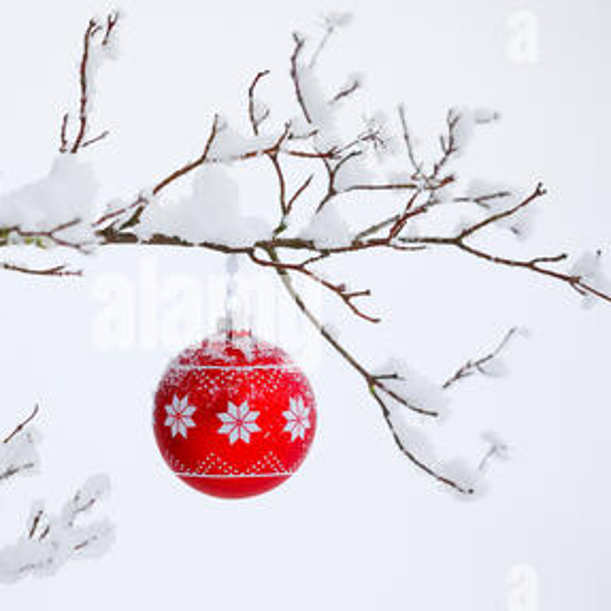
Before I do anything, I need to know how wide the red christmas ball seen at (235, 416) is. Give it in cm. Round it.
8
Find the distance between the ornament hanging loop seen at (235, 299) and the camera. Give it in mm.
781
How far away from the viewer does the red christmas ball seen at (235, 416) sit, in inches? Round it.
29
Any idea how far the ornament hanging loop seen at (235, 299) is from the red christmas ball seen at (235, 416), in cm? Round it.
7
